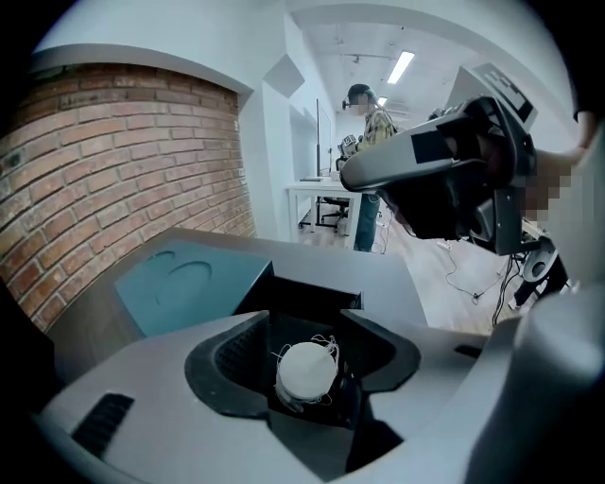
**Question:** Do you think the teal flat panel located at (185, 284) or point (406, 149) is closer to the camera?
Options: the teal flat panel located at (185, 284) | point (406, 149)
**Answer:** point (406, 149)

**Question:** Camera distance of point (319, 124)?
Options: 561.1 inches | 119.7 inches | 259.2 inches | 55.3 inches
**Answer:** 55.3 inches

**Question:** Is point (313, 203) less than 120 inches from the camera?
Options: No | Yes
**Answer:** Yes

